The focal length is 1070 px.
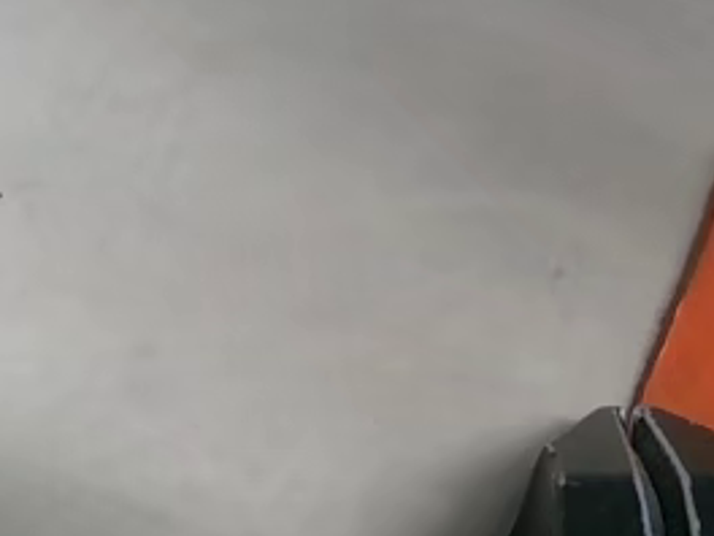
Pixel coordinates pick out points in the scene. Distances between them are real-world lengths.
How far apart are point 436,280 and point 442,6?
0.041 metres

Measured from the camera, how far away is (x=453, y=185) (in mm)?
116

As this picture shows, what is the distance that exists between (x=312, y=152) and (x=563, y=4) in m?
0.046

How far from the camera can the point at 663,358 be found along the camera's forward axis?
101 mm

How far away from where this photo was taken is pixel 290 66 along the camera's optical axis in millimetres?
121

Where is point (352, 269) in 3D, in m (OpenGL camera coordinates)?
(0.000, 0.000, -0.106)

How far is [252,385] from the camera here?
0.097 metres

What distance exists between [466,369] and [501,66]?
43 millimetres

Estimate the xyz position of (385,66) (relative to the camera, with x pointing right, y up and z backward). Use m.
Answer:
(0.004, 0.023, -0.124)

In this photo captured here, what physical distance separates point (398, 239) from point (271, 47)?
0.027 metres

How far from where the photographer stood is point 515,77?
5.06 inches

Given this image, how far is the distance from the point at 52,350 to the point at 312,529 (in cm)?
2.7

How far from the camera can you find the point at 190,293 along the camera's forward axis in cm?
10.1

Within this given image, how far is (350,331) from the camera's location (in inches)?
4.02

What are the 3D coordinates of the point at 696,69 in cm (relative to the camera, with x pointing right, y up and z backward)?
(4.4, 2.6, -13.7)

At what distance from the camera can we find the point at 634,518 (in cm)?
6.7

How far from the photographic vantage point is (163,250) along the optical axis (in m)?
0.103
